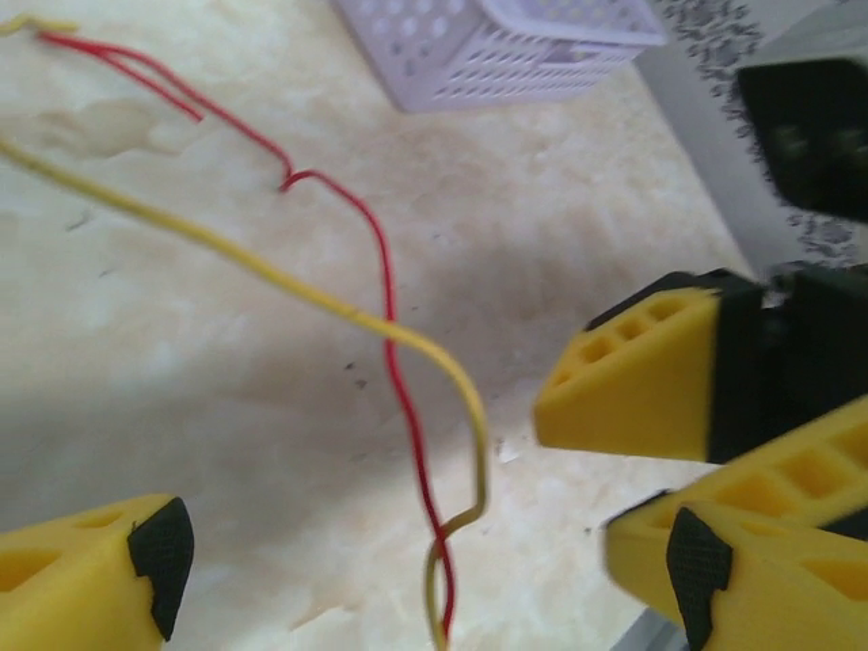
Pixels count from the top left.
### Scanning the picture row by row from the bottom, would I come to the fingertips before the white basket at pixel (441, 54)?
yes

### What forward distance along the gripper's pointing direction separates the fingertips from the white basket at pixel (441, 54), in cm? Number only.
24.3

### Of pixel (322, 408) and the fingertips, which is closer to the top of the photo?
pixel (322, 408)

